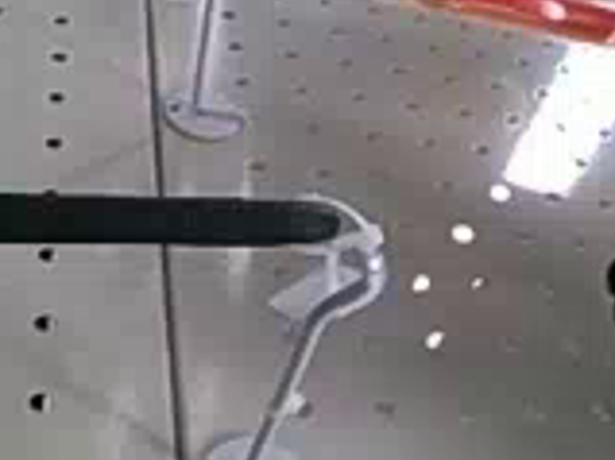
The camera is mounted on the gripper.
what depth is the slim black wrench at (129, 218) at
~13.8 cm.
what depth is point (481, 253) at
~35.5 cm.
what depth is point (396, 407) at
~28.2 cm.
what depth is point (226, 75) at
~38.9 cm.
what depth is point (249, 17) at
~43.3 cm.
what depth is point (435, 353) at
~30.6 cm.
